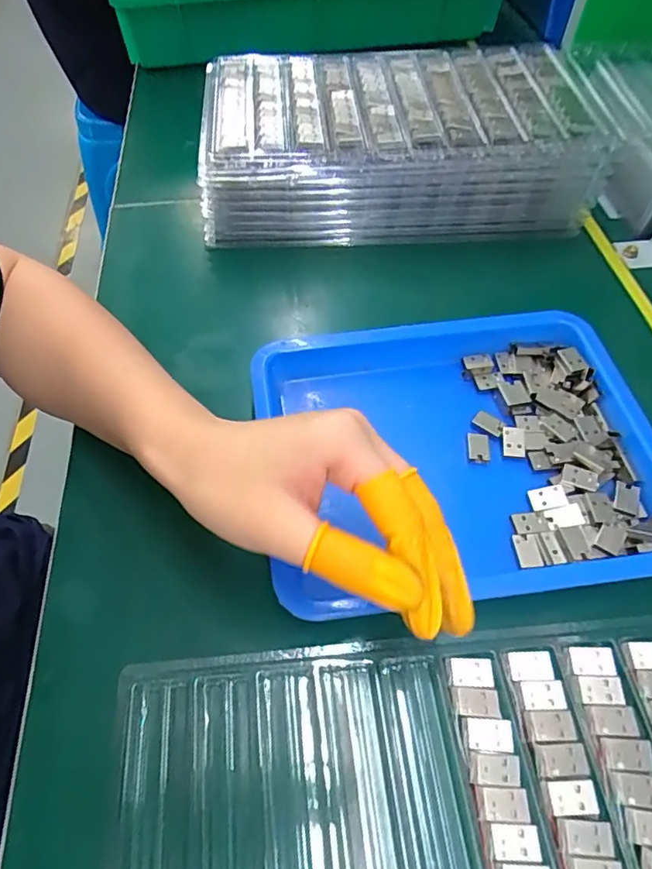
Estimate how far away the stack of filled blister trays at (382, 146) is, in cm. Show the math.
Edges: (198, 154), (614, 138)
Actual size ≈ 34.6 cm
Size in the image = √((614 − 198)² + (154 − 138)²) = 416 px
Focal length ≈ 540 px
Depth = focal length × actual size ÷ size in the image = 540 × 34.6 ÷ 416 = 44.9 cm
